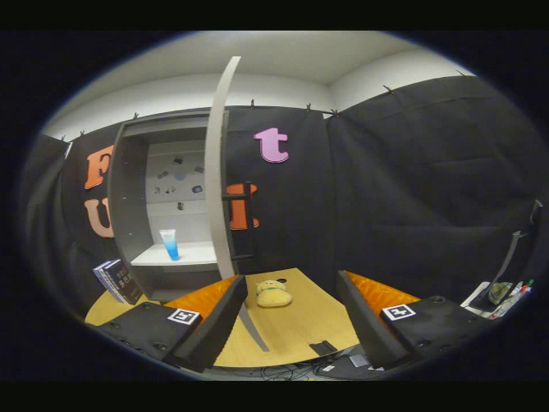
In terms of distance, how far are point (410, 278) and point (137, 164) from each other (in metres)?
1.519

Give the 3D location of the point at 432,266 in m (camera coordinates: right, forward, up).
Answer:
(0.812, 0.661, -0.356)

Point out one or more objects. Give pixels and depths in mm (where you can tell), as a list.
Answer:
- wooden table (294, 332): 452 mm
- dark bar handle (247, 208)
- grey cabinet (128, 189)
- small yellow plush toy (272, 293): 662 mm
- blue-and-white tube (170, 244): 555 mm

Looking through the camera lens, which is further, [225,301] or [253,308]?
[253,308]

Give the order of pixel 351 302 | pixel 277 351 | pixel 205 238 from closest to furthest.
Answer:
1. pixel 351 302
2. pixel 277 351
3. pixel 205 238

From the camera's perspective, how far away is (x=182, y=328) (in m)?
0.062

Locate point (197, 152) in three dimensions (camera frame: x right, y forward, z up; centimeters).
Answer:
(-37.6, 82.4, 29.8)

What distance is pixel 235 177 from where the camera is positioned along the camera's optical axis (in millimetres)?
1120

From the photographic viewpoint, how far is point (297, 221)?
1.198 meters

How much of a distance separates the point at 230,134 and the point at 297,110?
51.2 cm

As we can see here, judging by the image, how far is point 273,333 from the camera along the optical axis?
0.452 m

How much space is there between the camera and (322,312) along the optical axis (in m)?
0.549

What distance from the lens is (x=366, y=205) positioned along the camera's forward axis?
41.68 inches

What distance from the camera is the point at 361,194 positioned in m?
1.085

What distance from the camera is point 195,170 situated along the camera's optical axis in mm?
829

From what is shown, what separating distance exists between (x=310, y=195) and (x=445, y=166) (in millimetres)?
868

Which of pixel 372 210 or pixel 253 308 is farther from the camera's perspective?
pixel 372 210

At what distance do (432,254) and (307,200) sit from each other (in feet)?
2.834
